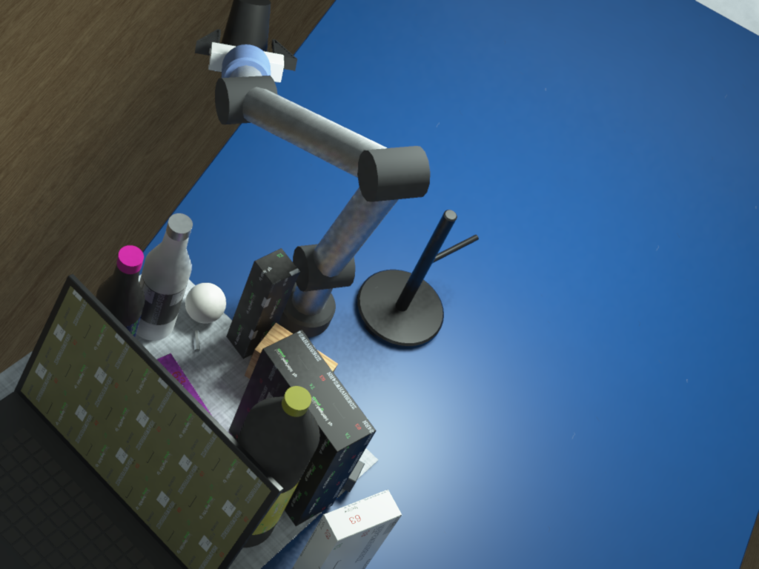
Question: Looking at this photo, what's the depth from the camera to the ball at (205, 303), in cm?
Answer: 196

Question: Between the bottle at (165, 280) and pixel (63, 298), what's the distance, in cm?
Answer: 15

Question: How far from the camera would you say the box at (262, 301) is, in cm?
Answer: 188

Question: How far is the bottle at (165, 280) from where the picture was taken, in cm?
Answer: 185

